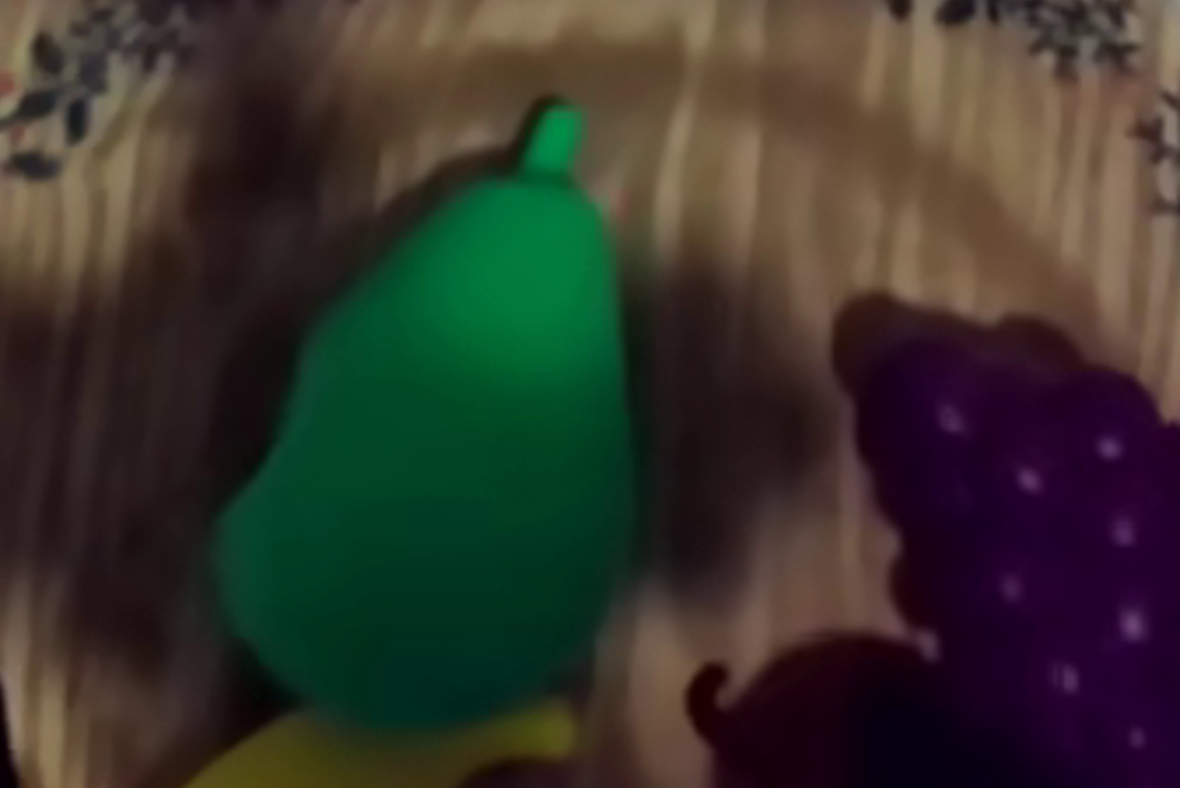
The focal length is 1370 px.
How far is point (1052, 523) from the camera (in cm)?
18.6
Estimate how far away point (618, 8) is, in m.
0.210
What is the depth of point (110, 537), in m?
0.227
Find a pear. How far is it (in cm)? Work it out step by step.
Position in the image: (428, 523)
Edges: (340, 715), (591, 202)
Span in the image = √((591 - 340)² + (715 - 202)²) = 571 px
Physical span ≈ 8.1 cm
Depth = focal length · physical span / span in the image = 1370 · 8.1 / 571 = 19.4 cm
